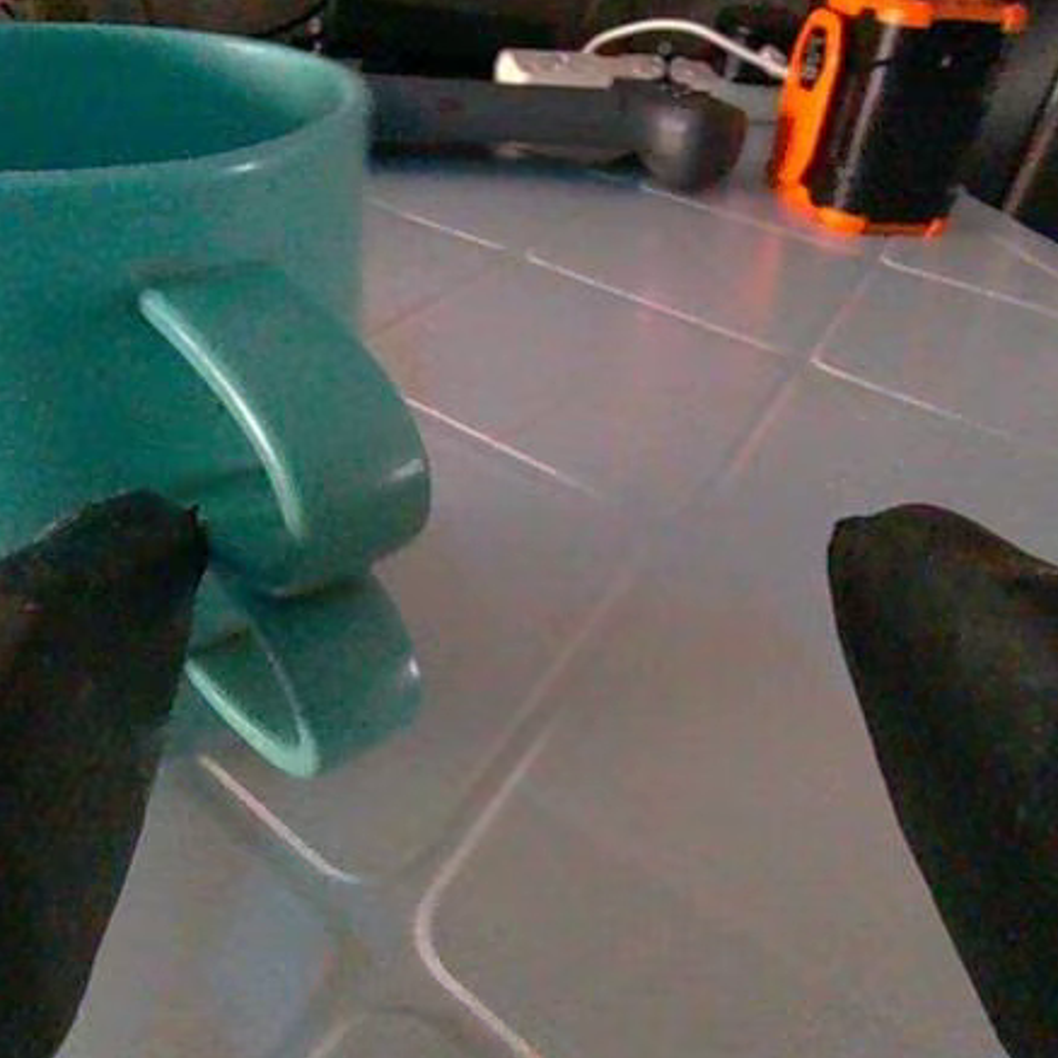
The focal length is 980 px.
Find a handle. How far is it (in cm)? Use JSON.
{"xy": [329, 426], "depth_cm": 9.1}
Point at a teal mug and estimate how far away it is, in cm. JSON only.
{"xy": [35, 269], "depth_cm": 9.3}
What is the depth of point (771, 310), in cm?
31.4
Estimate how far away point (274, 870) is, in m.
0.13
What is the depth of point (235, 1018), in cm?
11.7
